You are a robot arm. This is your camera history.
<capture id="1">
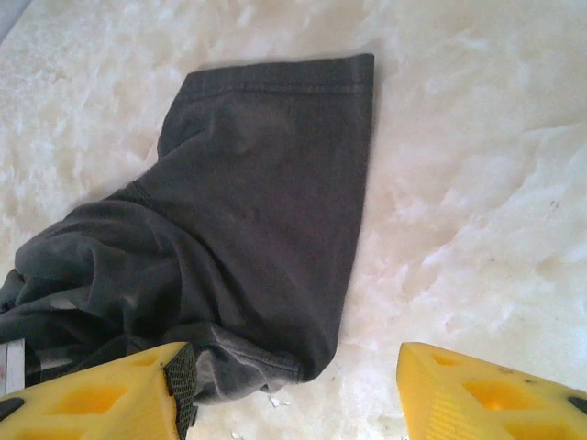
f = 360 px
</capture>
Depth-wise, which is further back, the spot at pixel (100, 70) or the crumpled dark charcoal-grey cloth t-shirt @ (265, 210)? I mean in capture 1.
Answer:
The spot at pixel (100, 70)
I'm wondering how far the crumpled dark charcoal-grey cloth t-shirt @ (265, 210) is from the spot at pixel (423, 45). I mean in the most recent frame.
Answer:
14.1 centimetres
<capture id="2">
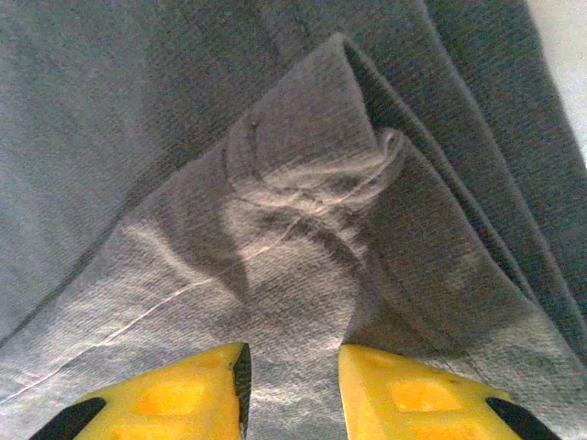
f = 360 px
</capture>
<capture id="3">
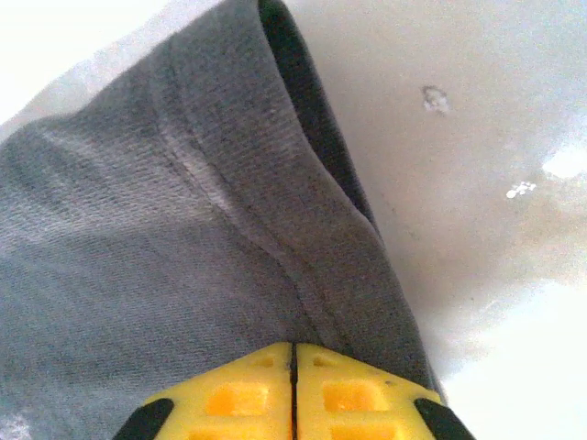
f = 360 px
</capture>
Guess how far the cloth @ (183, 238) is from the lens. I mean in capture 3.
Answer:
8.8 centimetres
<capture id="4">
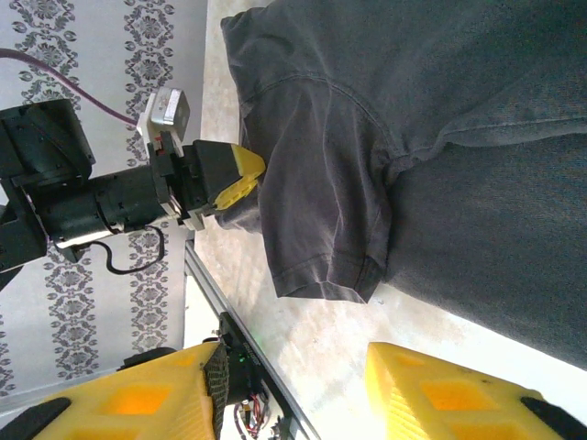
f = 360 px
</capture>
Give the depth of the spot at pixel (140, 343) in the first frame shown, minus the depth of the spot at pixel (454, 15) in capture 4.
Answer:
8.5 centimetres
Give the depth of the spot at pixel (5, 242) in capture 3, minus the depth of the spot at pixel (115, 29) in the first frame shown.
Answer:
-24.1 centimetres
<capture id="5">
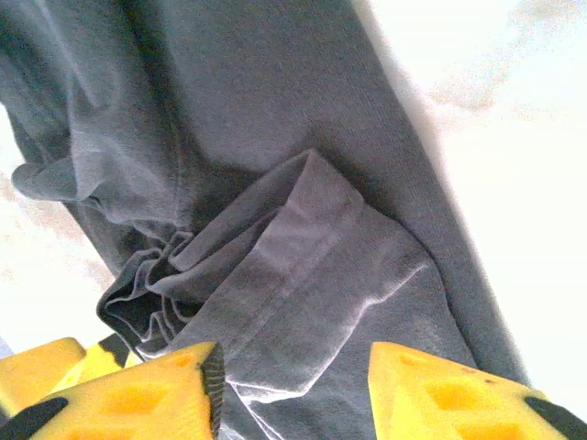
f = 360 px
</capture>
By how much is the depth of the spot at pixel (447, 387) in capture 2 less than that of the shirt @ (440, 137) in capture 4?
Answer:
12.7 centimetres
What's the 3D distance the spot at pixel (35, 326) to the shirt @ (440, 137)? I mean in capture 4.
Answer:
71.7 centimetres
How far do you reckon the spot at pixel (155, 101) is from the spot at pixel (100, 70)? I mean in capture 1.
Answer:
9.3 centimetres
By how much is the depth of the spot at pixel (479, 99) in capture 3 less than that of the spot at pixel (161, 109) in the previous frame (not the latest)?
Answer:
27.1 centimetres
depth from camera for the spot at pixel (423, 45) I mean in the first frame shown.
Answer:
20.5 centimetres
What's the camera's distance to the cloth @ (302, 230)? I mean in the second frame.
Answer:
7.5 centimetres
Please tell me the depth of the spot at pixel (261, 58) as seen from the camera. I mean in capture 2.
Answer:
6.2 centimetres
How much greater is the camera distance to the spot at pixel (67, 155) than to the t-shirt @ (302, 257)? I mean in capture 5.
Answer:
6.4 centimetres
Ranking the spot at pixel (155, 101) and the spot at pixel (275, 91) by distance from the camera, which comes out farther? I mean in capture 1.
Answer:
The spot at pixel (155, 101)
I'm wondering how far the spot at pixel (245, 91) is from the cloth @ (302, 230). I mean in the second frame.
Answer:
2.9 centimetres
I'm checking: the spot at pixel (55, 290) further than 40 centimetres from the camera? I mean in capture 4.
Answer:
Yes
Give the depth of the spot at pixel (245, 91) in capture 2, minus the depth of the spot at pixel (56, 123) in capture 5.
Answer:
-13.6 centimetres
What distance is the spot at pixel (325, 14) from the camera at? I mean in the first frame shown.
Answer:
23.5 centimetres
